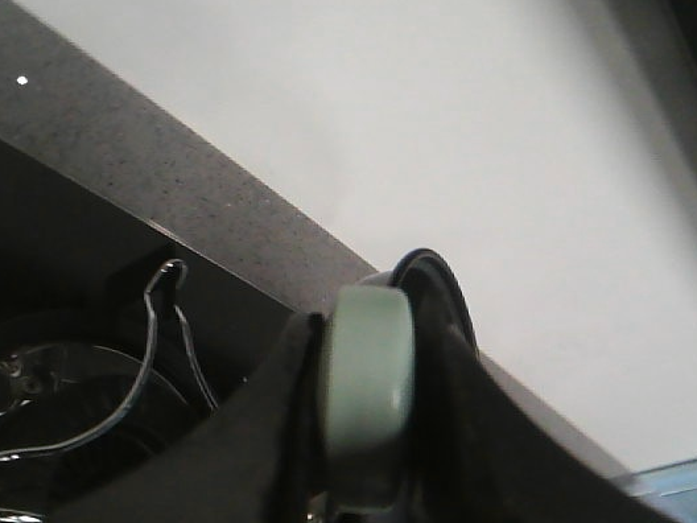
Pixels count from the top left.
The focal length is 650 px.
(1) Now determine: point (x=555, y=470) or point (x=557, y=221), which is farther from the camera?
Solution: point (x=557, y=221)
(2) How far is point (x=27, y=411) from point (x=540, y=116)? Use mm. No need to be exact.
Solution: 363
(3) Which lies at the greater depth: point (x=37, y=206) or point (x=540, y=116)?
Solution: point (x=540, y=116)
